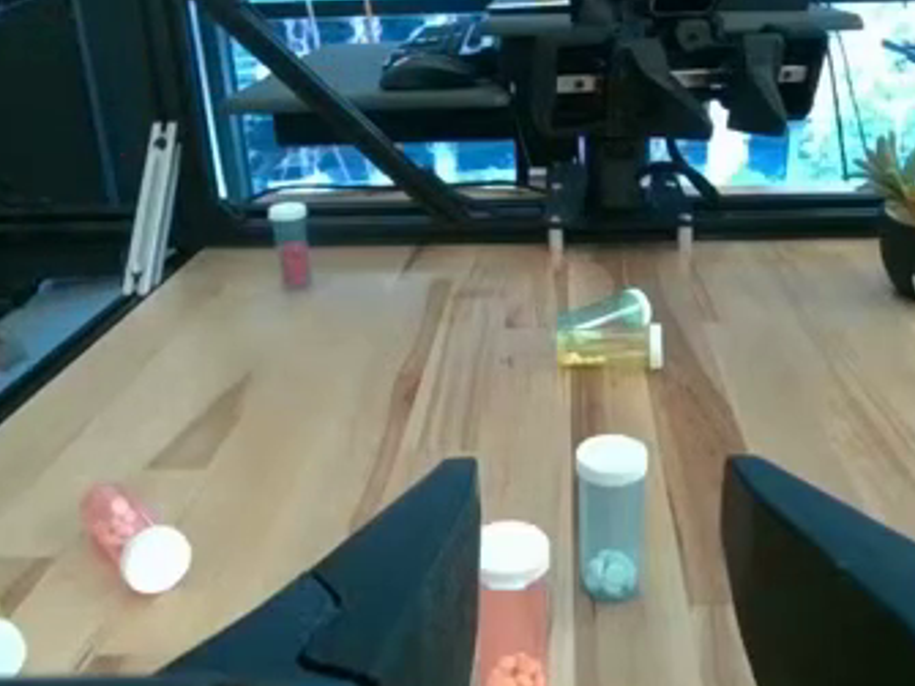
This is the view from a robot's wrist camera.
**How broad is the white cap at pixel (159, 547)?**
approx. 0.026 meters

